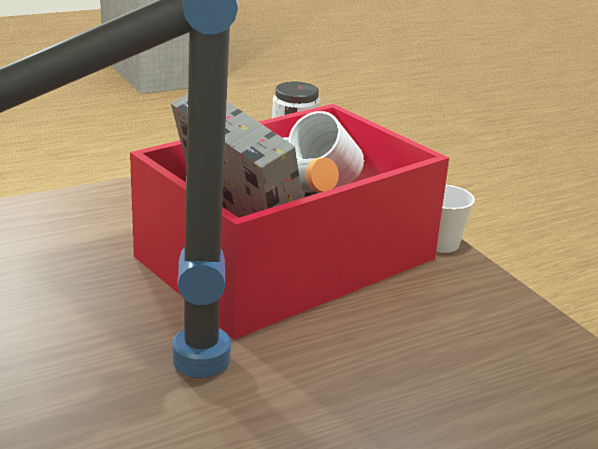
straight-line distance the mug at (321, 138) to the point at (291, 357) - 38 cm
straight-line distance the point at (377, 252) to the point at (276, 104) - 42 cm
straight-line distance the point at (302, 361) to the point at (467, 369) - 21 cm
